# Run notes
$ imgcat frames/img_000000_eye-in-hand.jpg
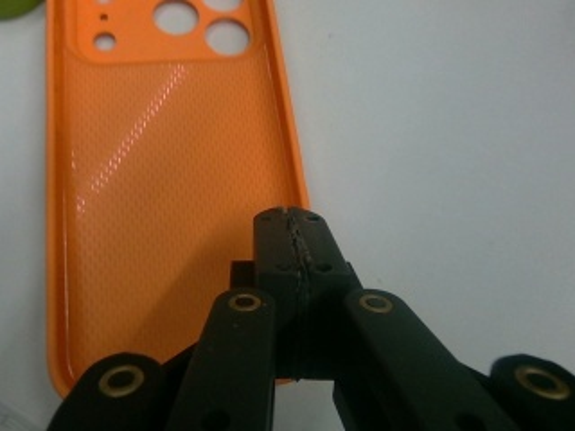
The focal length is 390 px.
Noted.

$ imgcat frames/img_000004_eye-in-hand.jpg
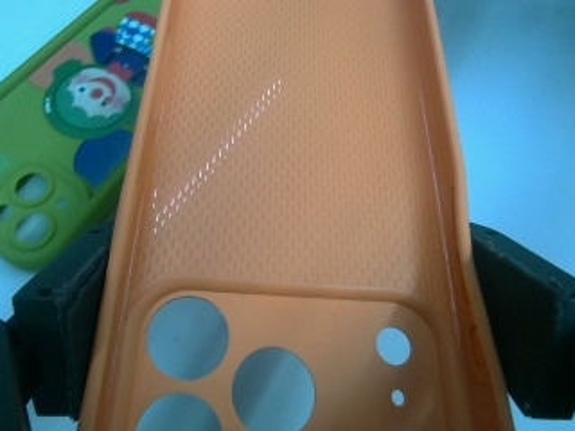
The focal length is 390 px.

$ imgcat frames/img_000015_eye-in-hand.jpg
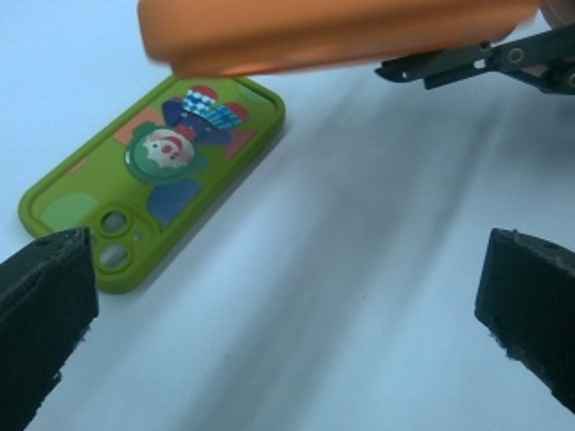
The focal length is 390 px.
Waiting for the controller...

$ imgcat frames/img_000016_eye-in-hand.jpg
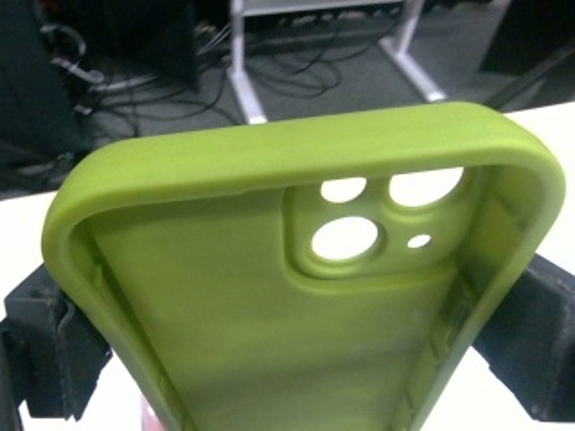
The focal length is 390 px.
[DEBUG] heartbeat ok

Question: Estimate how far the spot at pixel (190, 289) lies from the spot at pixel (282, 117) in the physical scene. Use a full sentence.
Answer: Between the spot at pixel (282, 117) and the spot at pixel (190, 289), the distance is 149.0 centimetres.

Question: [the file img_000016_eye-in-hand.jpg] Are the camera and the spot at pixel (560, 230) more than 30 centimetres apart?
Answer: yep

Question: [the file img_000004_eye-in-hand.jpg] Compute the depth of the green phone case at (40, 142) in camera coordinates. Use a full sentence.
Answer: The camera is separated from the green phone case at (40, 142) by 15.7 centimetres.

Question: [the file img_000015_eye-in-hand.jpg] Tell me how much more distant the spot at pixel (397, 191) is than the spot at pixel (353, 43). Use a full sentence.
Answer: From the camera, the spot at pixel (397, 191) is more distant than the spot at pixel (353, 43) by 11.5 centimetres.

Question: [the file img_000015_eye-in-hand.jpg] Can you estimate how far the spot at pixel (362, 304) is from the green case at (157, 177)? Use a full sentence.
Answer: The estimated distance from the spot at pixel (362, 304) to the green case at (157, 177) is 12.4 centimetres.

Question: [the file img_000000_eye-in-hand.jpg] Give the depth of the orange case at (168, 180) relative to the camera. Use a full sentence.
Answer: The orange case at (168, 180) is at a depth of 12.2 centimetres.

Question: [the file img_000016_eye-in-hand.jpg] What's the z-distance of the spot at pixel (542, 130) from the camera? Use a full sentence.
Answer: The spot at pixel (542, 130) is at a depth of 48.5 centimetres.

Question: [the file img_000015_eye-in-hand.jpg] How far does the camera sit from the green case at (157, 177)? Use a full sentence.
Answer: Measured from the camera, the green case at (157, 177) is 20.2 centimetres away.

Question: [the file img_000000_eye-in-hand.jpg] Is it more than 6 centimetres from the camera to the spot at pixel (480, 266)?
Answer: yep

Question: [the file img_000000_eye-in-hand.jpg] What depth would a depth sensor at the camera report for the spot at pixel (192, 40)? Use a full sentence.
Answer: As far as I can tell, the spot at pixel (192, 40) is 13.8 centimetres from the camera.

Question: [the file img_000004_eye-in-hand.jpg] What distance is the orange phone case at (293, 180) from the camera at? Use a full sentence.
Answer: The distance from the camera to the orange phone case at (293, 180) comes out to 9.5 centimetres.

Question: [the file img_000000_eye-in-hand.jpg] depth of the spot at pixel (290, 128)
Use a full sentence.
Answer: The camera depth at the spot at pixel (290, 128) is 13.3 centimetres.

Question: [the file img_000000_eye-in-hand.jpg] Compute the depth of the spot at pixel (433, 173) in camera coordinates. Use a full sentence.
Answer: From where the picture was taken, the spot at pixel (433, 173) is about 14.6 centimetres away.

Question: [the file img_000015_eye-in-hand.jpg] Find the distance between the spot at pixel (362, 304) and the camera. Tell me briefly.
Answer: The spot at pixel (362, 304) sits 19.7 centimetres from the camera.

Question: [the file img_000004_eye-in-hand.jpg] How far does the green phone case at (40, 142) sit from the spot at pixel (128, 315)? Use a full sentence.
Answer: Measured in 3D, the distance from the spot at pixel (128, 315) to the green phone case at (40, 142) is 12.0 centimetres.

